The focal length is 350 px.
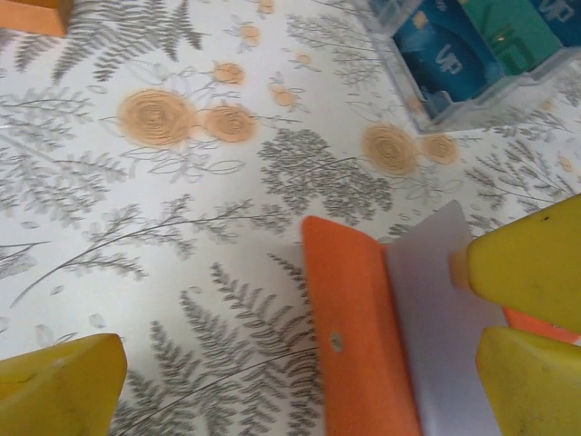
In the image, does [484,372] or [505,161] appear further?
[505,161]

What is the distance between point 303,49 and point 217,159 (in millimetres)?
116

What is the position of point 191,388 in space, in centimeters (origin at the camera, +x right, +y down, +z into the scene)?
(-4.4, 7.3, 15.1)

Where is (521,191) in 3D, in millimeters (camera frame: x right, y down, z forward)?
(167, -20, 257)

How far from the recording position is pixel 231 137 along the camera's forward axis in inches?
8.18

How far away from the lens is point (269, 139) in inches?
8.44

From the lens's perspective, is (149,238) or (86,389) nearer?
(86,389)

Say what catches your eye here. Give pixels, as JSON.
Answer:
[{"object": "clear slotted rack", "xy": [481, 108]}]

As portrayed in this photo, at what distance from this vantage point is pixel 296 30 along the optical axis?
26.1cm

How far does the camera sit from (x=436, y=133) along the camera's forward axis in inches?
10.09

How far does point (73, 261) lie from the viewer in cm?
15.8

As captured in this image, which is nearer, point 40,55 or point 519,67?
point 40,55

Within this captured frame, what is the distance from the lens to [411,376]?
16.4 centimetres

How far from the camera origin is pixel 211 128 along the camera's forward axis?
0.207 metres

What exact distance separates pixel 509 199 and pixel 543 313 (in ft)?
0.668

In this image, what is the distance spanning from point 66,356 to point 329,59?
24.5cm

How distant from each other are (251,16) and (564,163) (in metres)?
0.272

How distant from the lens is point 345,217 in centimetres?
20.6
